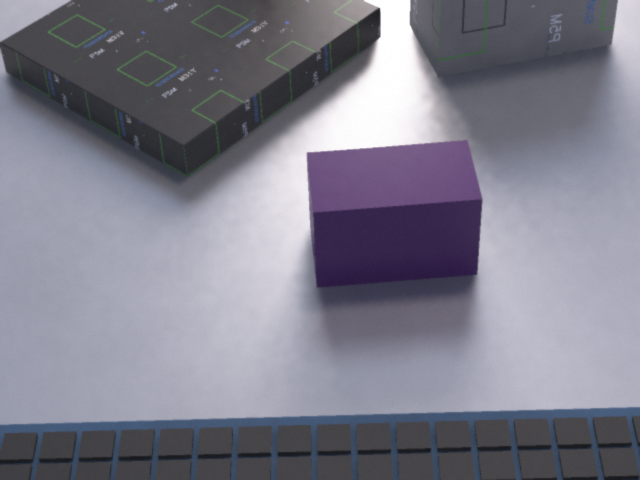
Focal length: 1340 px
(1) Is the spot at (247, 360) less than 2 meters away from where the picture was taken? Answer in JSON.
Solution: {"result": true}
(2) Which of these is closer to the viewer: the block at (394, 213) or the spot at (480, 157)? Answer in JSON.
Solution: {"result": "block at (394, 213)"}
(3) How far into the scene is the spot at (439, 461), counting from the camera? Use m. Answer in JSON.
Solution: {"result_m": 0.629}
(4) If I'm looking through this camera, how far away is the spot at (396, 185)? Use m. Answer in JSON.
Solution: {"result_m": 0.713}
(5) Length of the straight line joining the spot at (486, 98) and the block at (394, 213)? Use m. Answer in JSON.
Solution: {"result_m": 0.182}
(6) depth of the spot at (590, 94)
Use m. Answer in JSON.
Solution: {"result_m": 0.856}
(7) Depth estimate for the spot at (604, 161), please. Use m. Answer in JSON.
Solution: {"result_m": 0.808}
